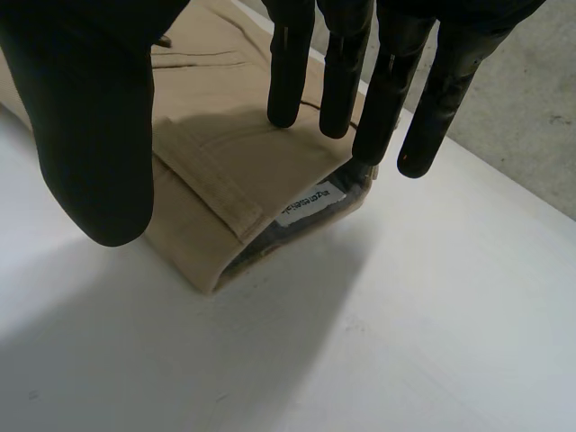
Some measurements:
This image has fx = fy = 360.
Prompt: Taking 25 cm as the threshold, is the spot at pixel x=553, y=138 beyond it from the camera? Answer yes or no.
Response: Yes

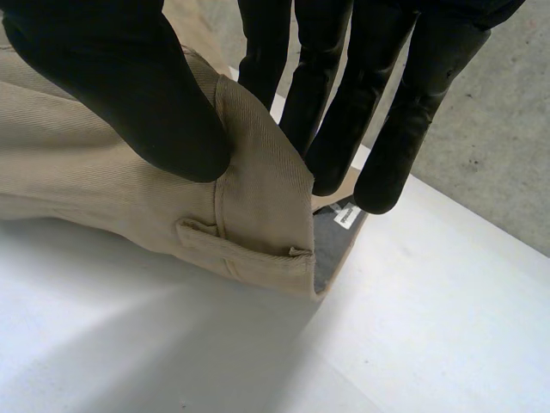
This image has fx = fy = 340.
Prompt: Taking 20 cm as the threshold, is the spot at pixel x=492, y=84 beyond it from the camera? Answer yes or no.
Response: Yes

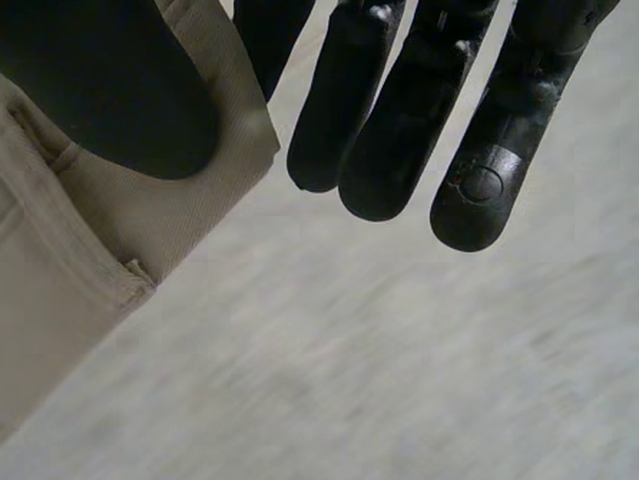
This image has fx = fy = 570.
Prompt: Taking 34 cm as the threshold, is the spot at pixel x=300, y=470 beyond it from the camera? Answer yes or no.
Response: Yes

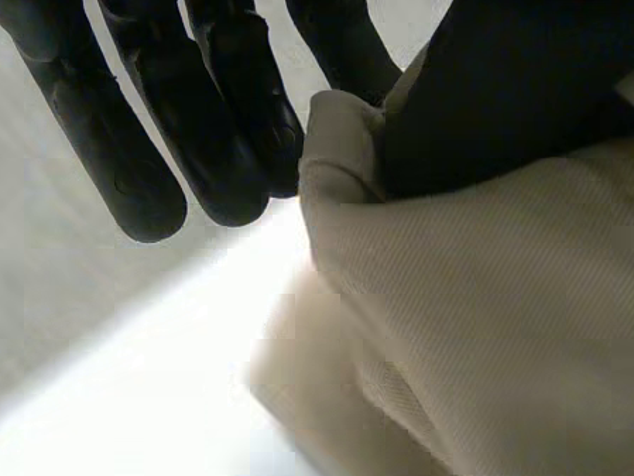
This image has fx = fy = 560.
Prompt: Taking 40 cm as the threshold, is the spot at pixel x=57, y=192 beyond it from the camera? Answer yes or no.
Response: Yes

